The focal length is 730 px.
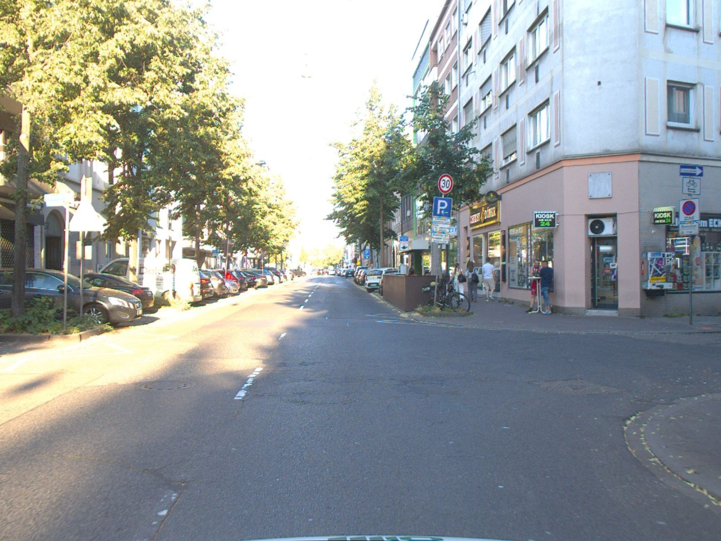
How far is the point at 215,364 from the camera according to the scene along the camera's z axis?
38.9 ft

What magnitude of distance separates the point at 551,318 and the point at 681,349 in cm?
716

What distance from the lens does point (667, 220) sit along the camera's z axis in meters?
20.8

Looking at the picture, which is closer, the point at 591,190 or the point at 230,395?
the point at 230,395

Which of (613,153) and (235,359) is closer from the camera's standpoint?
(235,359)

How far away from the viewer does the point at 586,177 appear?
71.8 ft

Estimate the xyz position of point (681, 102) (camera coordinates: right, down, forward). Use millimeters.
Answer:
(9796, -4885, 22394)

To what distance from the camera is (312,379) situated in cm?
1021

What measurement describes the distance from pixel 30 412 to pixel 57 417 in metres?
0.65

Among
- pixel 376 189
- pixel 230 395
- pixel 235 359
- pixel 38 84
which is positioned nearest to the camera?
pixel 230 395

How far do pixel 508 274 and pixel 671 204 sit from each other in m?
8.51

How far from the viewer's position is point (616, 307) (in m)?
22.2

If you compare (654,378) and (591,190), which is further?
(591,190)

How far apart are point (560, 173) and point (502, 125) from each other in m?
7.84

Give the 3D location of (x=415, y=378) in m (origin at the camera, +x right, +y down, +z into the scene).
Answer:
(0.79, 1.48, 10.52)

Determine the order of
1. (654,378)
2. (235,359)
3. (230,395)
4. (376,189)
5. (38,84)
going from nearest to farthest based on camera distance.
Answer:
(230,395) < (654,378) < (235,359) < (38,84) < (376,189)

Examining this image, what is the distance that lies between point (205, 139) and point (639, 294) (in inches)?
595

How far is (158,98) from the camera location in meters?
15.7

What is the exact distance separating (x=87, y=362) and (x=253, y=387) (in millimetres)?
4253

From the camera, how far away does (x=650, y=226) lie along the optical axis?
2128cm

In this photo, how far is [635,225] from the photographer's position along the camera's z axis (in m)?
20.8

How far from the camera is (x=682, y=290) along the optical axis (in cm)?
2182

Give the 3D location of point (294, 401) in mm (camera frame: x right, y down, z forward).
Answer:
(-784, 1459, 8550)
